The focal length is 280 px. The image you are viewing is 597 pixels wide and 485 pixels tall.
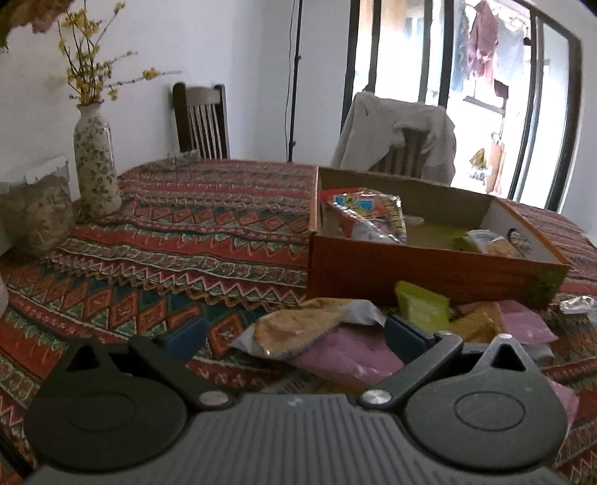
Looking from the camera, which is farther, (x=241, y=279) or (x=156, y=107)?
(x=156, y=107)

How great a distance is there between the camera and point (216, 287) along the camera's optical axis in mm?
266

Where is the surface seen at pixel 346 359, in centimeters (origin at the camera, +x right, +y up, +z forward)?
(3.1, -7.0, 16.5)

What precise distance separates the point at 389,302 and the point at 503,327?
11.2 cm

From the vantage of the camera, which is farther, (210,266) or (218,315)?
(210,266)

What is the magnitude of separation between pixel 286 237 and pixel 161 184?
0.34 meters

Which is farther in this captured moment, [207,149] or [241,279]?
[207,149]

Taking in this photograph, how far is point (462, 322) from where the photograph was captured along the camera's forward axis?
0.633ft

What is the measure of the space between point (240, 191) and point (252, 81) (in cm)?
139.7

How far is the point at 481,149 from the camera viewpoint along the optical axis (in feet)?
10.26

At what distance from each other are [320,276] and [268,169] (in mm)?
448

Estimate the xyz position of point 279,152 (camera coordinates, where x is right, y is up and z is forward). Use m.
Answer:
(-0.123, 0.673, 1.876)

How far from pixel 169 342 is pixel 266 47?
202.5 cm

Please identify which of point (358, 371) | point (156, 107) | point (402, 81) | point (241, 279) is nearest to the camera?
point (358, 371)

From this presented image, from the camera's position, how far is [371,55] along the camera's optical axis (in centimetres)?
159.1

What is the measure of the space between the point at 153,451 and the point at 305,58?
202.0 centimetres

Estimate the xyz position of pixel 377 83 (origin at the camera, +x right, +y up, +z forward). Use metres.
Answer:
(0.586, 1.201, 1.715)

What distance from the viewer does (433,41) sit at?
148.3cm

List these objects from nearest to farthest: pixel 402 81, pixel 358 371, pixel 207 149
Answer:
pixel 358 371 → pixel 207 149 → pixel 402 81

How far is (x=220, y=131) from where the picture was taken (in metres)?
1.08

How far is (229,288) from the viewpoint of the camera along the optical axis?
266 millimetres

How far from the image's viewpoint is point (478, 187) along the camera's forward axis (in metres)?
3.27

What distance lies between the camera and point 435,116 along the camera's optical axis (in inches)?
40.32
